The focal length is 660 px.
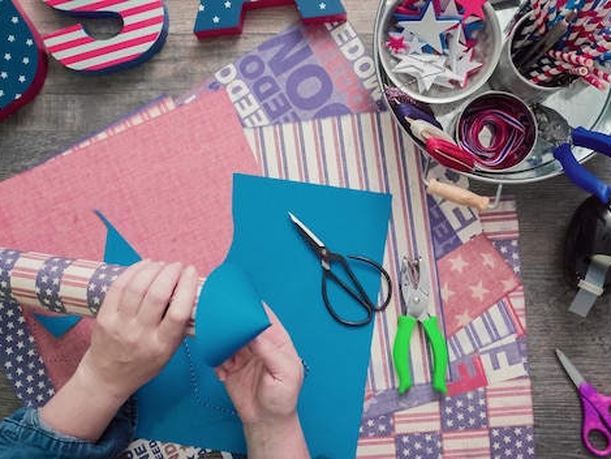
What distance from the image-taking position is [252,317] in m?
0.56

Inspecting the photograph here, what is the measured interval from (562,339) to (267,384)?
0.36 meters

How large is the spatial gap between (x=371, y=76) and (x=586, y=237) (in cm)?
31

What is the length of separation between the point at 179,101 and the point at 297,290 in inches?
10.5

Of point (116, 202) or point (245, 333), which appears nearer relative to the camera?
point (245, 333)

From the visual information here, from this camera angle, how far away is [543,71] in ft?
2.20

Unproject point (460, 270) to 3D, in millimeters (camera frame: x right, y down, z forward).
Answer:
(182, 48, 773)

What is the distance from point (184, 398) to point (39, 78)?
0.41 meters

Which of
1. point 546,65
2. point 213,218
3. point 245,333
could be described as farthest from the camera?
point 213,218

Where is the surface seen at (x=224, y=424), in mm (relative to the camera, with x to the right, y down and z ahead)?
(-94, 228, 780)

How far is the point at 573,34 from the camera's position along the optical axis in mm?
628

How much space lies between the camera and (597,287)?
0.73 metres

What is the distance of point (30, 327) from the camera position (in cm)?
80

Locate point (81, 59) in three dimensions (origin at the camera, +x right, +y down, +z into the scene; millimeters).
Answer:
(-262, -199, 784)

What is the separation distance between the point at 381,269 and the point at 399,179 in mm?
109

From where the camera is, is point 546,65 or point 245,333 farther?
point 546,65

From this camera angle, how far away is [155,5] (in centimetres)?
77

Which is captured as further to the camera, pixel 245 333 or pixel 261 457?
pixel 261 457

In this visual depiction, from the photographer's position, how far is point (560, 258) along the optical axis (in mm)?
773

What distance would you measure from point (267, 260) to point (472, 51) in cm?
33

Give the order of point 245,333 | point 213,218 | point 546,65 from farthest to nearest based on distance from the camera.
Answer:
point 213,218
point 546,65
point 245,333

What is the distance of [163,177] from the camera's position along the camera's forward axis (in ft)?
2.61

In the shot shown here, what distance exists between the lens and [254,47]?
0.80m
